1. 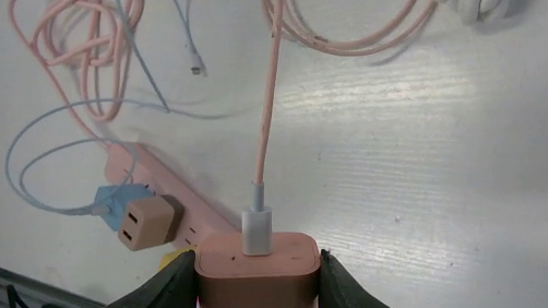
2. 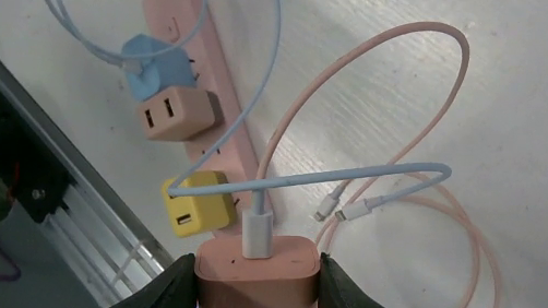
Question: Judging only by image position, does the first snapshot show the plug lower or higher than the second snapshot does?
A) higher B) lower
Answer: B)

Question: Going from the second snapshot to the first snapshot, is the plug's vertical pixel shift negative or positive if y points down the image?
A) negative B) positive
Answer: B)

